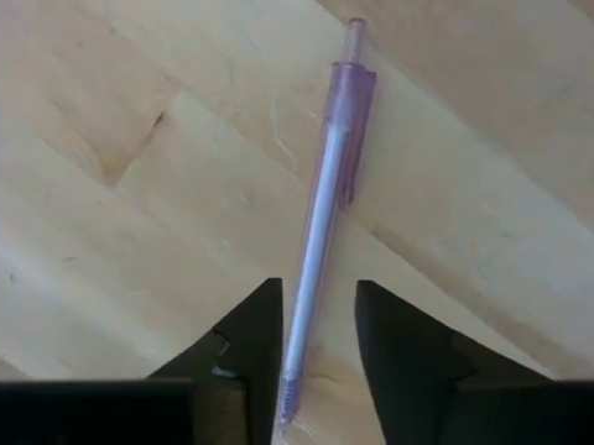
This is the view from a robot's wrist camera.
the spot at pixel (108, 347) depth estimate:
15.6cm
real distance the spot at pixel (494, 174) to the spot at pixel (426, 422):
10.6cm
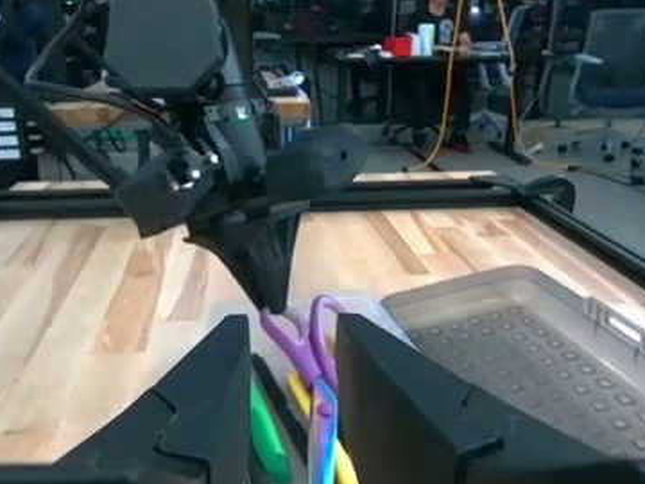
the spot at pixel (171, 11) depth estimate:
30.0cm
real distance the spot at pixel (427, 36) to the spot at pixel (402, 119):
67.8cm
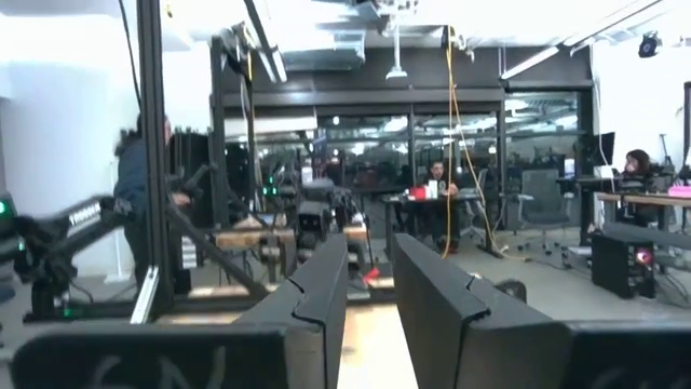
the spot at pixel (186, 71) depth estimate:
383.8cm
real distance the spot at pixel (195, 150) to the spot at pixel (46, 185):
163.4cm
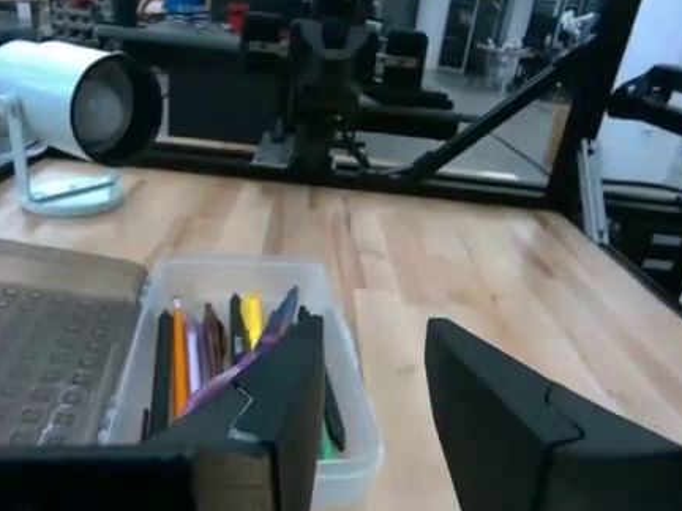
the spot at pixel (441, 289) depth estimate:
52.8cm
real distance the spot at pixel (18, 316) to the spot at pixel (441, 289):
37.8cm
